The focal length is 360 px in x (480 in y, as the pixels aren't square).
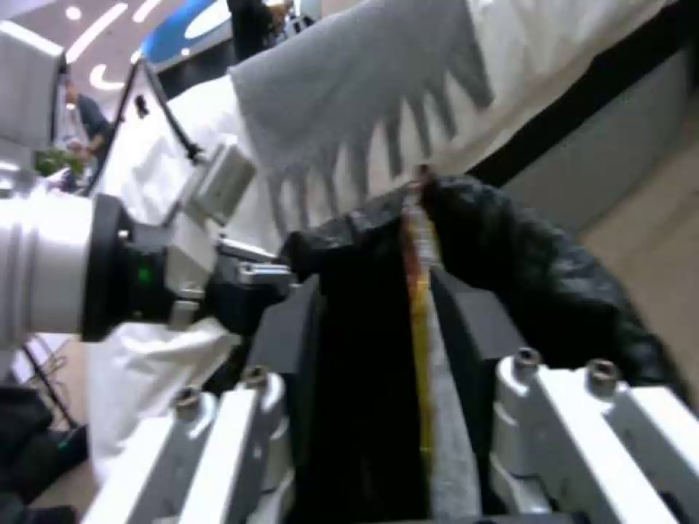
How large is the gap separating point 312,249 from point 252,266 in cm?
4.8

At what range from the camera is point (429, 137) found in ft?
2.10

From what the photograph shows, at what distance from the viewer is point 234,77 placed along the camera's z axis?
53.8cm

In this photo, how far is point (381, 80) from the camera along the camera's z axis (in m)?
0.60

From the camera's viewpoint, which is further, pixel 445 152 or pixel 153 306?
pixel 445 152

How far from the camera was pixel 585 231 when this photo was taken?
888 mm

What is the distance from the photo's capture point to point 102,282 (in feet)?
0.70

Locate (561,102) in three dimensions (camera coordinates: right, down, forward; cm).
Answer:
(49.1, -26.8, 82.2)

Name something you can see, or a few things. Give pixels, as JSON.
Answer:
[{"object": "snack wrapper", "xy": [419, 306]}]

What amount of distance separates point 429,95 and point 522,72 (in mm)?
213

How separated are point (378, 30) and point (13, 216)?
0.54 metres

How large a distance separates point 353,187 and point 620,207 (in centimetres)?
74.6

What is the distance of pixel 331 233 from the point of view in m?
0.28

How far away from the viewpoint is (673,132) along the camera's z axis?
105.8 centimetres

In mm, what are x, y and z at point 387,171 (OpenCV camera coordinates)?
(68, -112, 625)

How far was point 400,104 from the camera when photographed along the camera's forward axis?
0.62 metres

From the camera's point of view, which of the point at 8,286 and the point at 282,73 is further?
the point at 282,73
